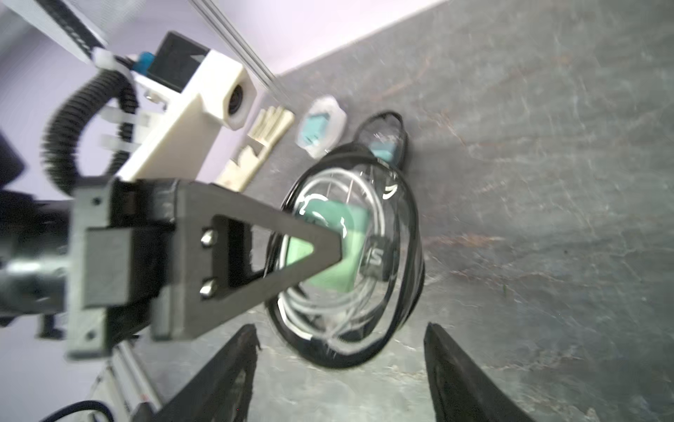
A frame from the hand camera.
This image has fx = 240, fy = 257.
Could you estimate how far the teal block at pixel (320, 126) is from the camera? A rough figure will do.
Answer:
Looks like 395 millimetres.
Tell me how far into the scene the mint-green charger block at pixel (350, 234) sits, measured from the camera. A rough figure will do.
Answer:
Looks like 117 millimetres.
How far is the teal block at pixel (320, 126) located from the mint-green charger block at pixel (350, 234)? A rough figure will do.
Answer:
Roughly 311 millimetres in a straight line.
Straight-line distance, the point at (349, 335) to the point at (286, 386)? A rough figure will do.
Answer:
Straight line: 212 millimetres.
